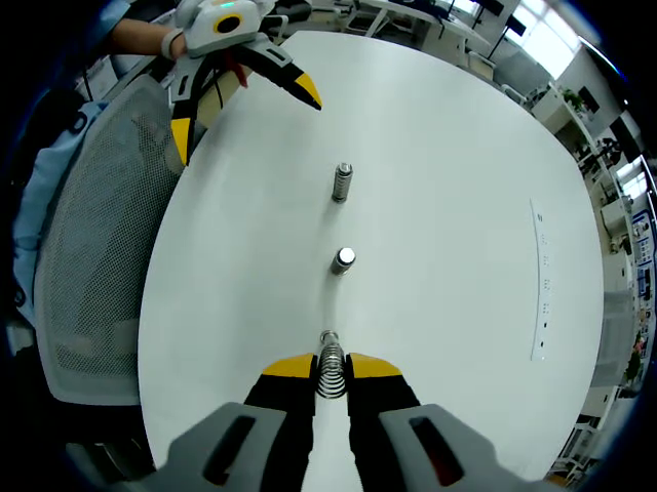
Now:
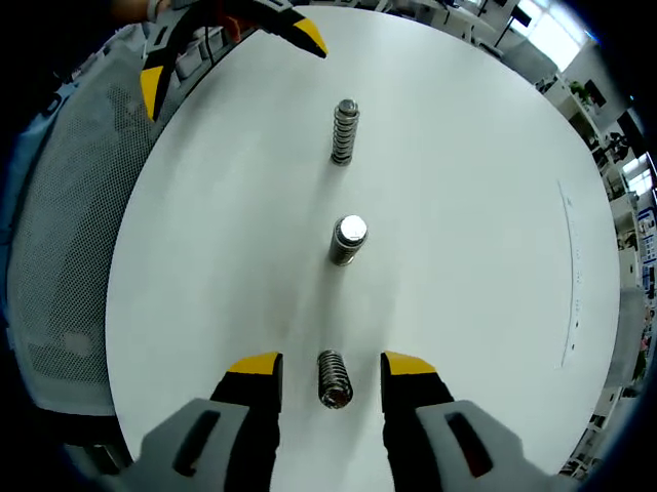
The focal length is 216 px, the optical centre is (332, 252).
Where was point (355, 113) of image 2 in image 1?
[350, 172]
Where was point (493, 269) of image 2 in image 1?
[458, 276]
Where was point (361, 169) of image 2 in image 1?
[356, 203]
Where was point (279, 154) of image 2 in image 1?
[289, 193]
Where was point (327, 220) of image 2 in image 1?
[329, 245]
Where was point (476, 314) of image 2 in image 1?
[444, 311]
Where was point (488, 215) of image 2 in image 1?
[454, 234]
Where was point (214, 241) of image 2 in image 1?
[242, 262]
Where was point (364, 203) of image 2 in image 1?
[355, 232]
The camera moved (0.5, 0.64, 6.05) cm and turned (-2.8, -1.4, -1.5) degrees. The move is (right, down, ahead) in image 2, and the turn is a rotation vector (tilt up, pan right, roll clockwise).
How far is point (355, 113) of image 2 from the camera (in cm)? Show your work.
Match in image 1: (350, 172)
Lens distortion: too large to triangulate
Estimated depth ≈ 11.0 cm
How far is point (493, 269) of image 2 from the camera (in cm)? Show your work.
Match in image 1: (458, 276)
Lens distortion: too large to triangulate
Estimated depth ≈ 15.5 cm
